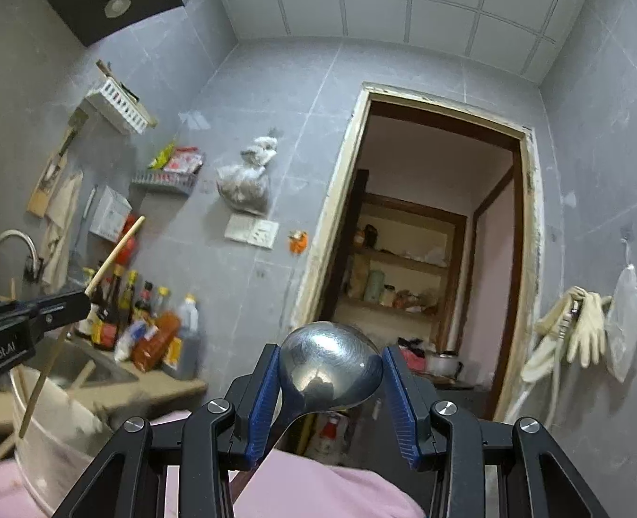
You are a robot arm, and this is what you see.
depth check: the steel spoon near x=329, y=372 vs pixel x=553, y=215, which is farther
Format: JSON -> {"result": "pixel x=553, y=215"}
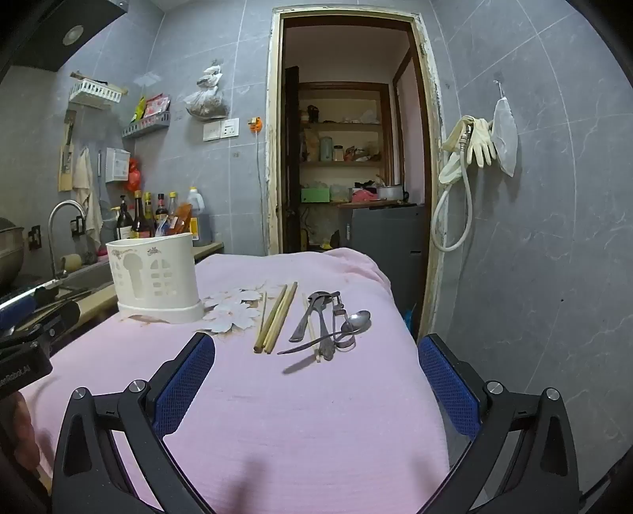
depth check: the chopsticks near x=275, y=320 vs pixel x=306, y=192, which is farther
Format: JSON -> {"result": "pixel x=306, y=192"}
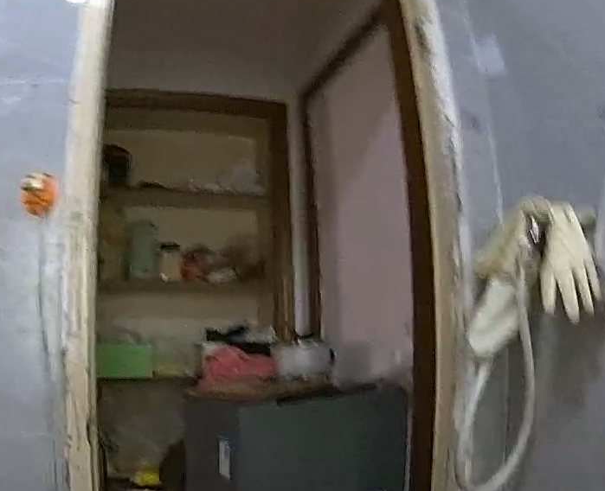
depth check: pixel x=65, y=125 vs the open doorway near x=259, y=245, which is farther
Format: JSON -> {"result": "open doorway near x=259, y=245"}
